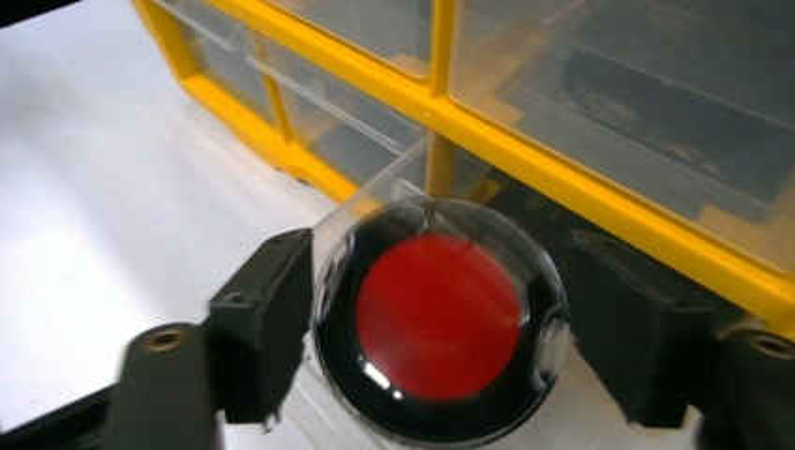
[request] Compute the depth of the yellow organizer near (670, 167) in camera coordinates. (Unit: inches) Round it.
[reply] Estimated at 4 inches.
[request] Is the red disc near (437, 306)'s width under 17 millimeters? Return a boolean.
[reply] False
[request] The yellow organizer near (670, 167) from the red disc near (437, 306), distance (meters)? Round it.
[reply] Straight line: 0.08 meters.
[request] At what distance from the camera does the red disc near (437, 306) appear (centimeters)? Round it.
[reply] 9 centimeters or so.
